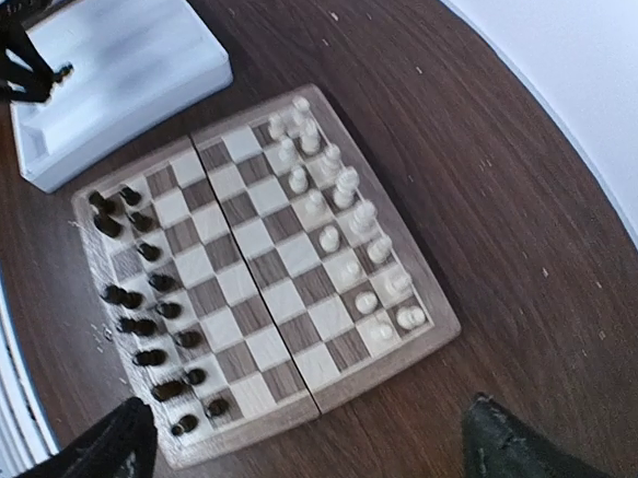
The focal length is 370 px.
Prompt: From the fingertips, how far forward (along the gripper axis) is the board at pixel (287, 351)?
Response: 6.5 inches.

Prompt: Gripper needs to go left or right to reach the board?
Response: Left.

